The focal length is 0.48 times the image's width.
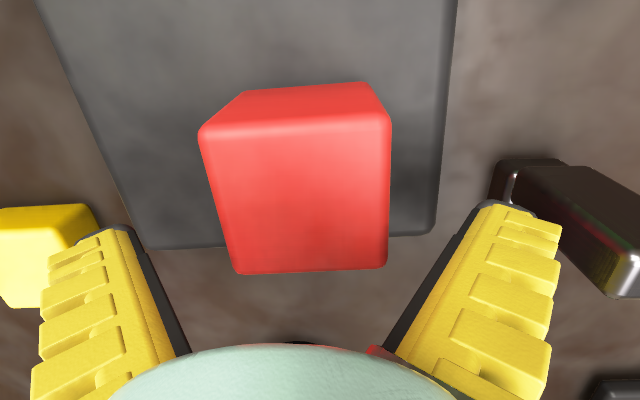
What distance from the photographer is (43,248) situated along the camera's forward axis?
0.150m

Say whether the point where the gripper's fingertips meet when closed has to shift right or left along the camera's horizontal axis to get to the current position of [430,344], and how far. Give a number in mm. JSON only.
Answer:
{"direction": "right", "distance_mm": 27}

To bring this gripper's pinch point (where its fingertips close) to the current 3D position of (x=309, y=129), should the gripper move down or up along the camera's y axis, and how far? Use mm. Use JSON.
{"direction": "up", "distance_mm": 34}

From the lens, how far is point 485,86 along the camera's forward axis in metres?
0.136

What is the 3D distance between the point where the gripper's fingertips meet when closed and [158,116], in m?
0.078

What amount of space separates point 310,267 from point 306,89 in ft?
0.197

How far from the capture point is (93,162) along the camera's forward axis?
158 mm

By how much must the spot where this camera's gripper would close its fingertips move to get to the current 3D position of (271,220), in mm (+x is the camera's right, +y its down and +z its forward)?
(-8, -11, -26)

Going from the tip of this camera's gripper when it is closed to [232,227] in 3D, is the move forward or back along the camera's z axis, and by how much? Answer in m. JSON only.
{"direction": "back", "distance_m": 0.024}

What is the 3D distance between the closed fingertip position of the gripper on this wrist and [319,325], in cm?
11.6

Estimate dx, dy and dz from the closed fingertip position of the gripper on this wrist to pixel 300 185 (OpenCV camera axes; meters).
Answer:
(0.000, -0.021, -0.032)

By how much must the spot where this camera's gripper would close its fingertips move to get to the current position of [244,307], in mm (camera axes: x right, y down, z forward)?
(-43, 52, 89)

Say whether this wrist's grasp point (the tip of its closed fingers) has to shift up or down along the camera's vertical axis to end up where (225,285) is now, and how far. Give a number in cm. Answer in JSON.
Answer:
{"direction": "down", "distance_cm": 3.5}

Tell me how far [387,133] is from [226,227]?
0.171ft

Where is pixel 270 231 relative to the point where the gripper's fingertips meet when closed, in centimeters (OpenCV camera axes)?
(-0.9, -0.8, -2.4)

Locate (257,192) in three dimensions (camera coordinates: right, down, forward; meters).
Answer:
(-0.017, -0.002, 0.087)

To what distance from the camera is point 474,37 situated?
5.02 inches

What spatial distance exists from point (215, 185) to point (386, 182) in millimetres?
46

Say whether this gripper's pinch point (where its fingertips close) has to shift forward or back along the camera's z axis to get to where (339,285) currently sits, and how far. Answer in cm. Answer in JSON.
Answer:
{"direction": "forward", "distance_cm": 7.7}

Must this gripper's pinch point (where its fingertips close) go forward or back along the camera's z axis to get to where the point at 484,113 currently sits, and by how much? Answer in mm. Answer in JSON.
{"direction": "forward", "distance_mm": 25}
